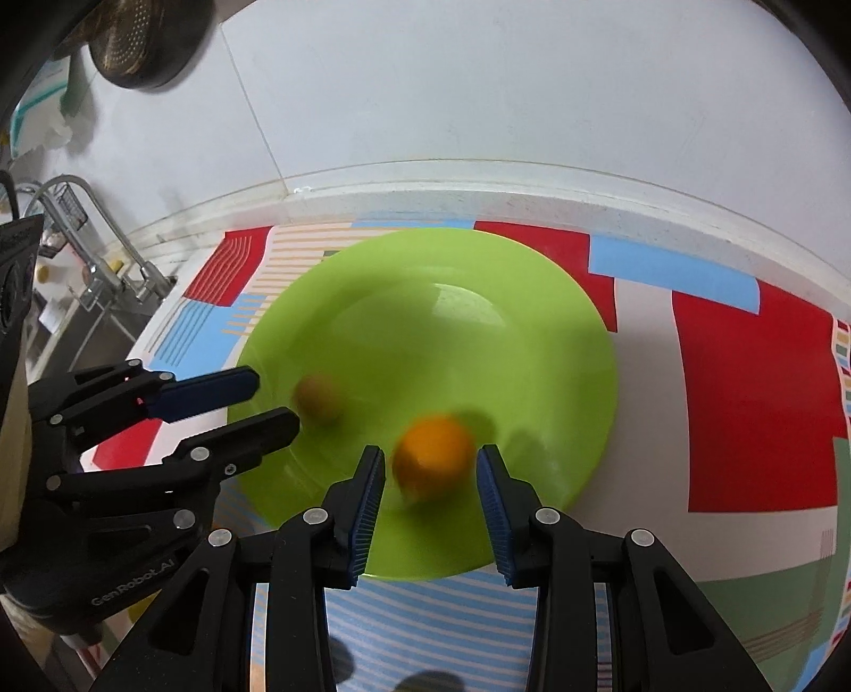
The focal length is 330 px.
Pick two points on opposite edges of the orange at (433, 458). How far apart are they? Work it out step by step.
Actual size ≈ 2.9 cm
Edges: (414, 424), (452, 492)
Size in the image = √((452 - 414)² + (492 - 424)²) = 78 px
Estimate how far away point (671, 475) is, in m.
0.127
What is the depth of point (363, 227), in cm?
25.2
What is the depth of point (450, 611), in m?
0.115
